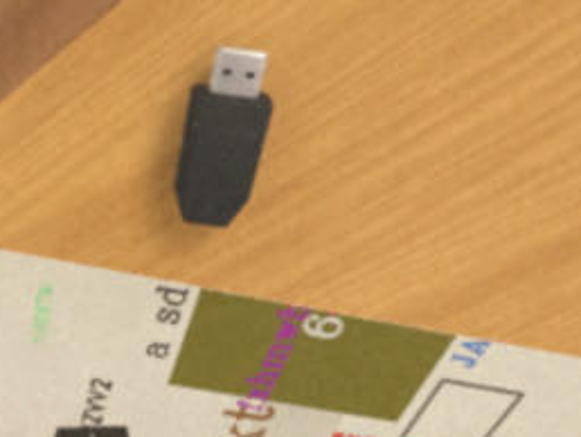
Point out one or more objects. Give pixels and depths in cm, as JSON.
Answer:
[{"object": "plug", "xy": [224, 138], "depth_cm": 10.8}]

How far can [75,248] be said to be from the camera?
121 millimetres

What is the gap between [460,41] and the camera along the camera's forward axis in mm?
114

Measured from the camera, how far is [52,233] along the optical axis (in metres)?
0.118

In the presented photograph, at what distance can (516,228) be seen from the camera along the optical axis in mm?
136

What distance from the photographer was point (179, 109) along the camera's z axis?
0.110 m

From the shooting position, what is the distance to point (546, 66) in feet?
0.391
